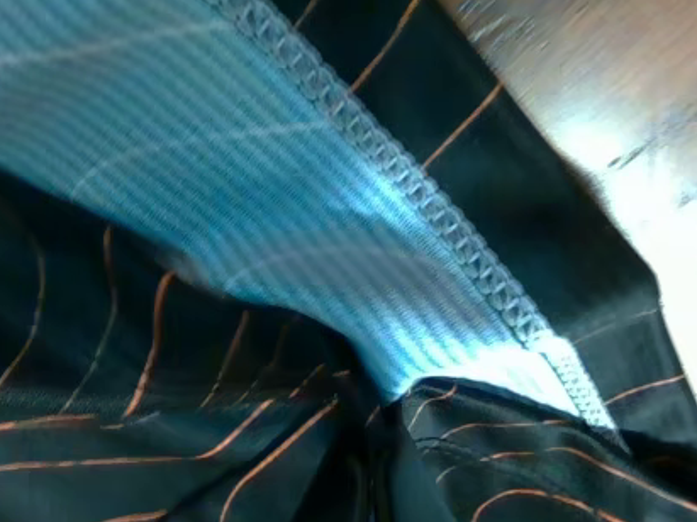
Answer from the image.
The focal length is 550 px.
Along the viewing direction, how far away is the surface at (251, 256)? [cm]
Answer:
8.6
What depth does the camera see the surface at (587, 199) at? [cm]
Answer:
7.8
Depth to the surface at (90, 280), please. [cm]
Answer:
8.7
